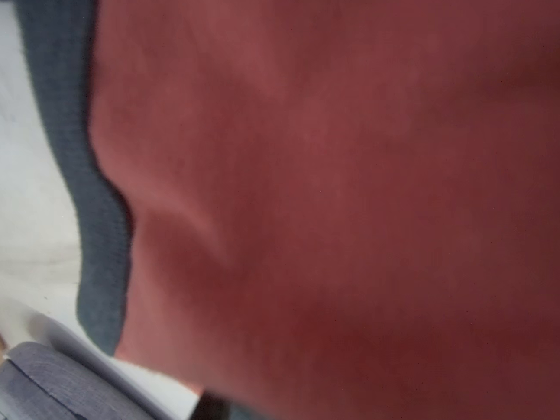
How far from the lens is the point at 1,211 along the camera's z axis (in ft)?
0.338

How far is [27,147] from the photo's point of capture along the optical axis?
0.262ft

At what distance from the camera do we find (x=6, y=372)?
0.449 feet

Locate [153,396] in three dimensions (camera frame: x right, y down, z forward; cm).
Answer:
(-6.8, 9.4, 15.2)

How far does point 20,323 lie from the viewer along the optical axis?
163 millimetres

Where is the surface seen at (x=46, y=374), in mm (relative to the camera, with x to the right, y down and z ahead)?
(-114, 75, 136)

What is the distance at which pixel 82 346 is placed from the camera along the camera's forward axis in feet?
0.488

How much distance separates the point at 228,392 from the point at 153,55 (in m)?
0.066

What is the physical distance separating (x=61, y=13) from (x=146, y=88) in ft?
0.058

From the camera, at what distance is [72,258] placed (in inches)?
4.11

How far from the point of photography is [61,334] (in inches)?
5.96

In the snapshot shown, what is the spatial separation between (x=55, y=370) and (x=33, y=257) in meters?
0.062

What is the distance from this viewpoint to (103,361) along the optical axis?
150 millimetres

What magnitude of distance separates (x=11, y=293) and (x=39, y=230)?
2.96 inches

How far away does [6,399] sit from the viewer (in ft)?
0.444

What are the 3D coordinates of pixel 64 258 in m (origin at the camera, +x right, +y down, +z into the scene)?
(-0.081, 0.017, 0.107)

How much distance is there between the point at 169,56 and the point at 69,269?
9.8 cm

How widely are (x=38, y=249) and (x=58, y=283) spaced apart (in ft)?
0.062
